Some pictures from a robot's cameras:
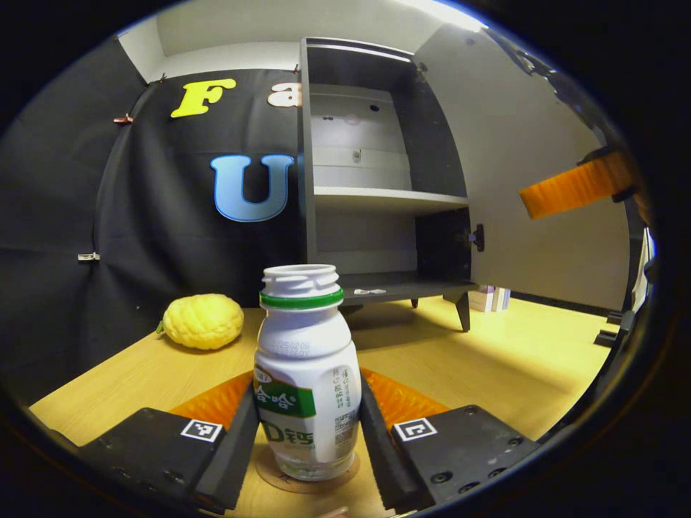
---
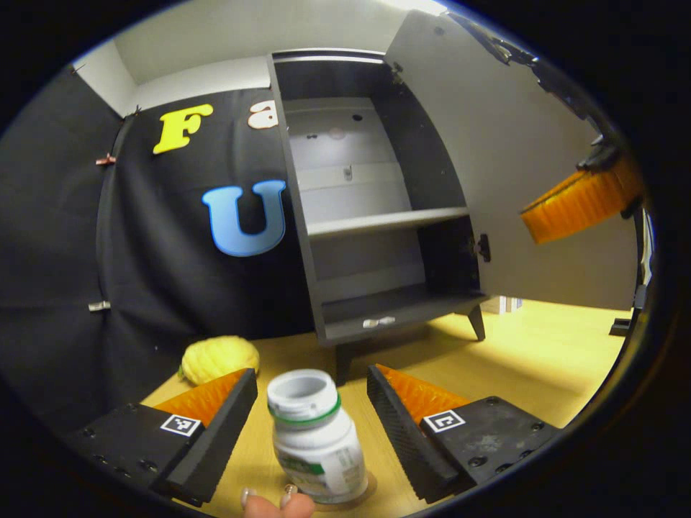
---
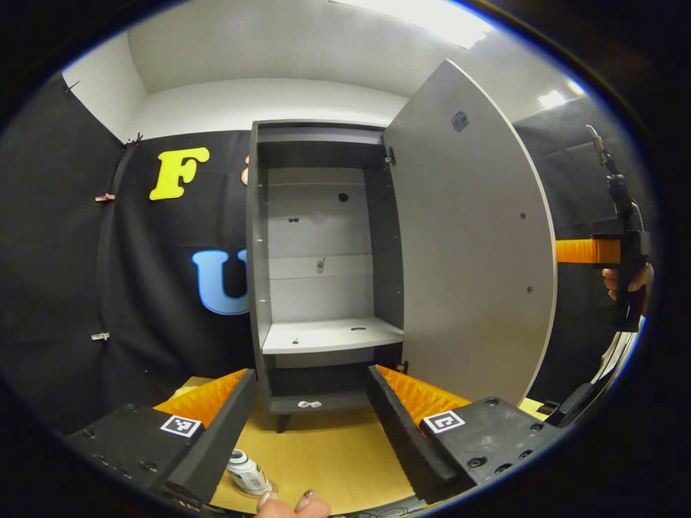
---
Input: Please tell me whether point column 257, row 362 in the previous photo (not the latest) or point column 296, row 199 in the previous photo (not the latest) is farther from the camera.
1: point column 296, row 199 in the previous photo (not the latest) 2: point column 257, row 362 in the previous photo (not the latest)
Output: 2
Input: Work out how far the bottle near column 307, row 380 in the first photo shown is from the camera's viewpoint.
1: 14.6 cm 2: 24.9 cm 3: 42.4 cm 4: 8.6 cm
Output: 4
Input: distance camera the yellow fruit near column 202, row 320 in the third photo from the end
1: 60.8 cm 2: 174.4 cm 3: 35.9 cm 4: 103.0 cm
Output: 3
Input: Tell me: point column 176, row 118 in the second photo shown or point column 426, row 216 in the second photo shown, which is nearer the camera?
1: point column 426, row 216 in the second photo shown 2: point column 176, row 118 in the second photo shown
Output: 1
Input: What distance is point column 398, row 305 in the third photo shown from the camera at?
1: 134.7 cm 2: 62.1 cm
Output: 2
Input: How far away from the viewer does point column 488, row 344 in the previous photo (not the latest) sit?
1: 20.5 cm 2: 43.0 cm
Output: 2
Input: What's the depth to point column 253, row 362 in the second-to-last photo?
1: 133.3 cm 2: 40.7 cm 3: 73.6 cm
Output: 2
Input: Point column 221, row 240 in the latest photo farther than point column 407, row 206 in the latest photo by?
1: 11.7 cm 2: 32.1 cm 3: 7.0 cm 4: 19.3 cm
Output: 2
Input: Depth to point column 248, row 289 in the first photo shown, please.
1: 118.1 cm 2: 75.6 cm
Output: 2
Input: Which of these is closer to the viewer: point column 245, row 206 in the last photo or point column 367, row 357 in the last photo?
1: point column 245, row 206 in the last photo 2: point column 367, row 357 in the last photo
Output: 2
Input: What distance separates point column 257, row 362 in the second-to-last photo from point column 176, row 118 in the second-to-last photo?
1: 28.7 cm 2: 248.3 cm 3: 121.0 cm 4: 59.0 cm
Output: 3
